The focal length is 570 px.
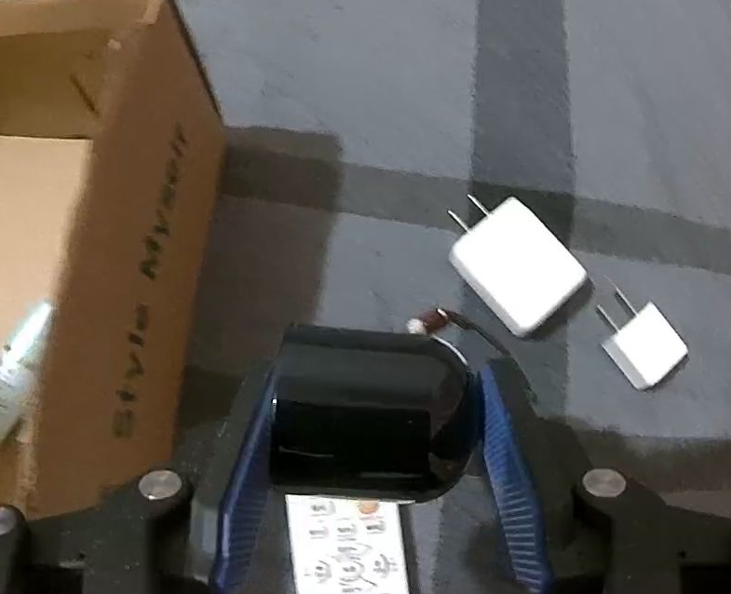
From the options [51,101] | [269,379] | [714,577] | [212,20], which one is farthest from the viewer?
[212,20]

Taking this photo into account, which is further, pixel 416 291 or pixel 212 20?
pixel 212 20

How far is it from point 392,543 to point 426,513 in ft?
0.069

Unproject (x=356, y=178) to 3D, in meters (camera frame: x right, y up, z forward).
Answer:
(-0.005, 0.059, 0.282)

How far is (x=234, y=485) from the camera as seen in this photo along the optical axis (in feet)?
0.259

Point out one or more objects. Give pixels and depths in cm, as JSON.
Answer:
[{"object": "black case", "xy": [371, 420], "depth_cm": 10.4}, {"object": "grey blanket", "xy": [580, 1], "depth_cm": 30.4}]

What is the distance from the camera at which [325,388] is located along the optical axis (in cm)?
10.4

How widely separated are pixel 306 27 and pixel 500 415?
280 millimetres

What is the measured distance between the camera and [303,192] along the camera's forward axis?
28.2cm

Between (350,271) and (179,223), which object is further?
(350,271)

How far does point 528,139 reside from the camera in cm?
28.2

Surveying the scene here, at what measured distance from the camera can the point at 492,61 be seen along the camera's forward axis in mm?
295

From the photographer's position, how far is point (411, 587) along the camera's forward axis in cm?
23.5

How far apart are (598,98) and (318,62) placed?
0.523 ft

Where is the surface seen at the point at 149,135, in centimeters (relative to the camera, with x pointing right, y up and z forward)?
(-8.1, 5.8, 19.5)

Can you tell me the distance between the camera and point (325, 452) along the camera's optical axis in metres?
0.104

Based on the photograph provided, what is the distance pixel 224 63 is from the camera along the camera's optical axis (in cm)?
30.4

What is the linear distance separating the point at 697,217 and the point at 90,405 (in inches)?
11.51
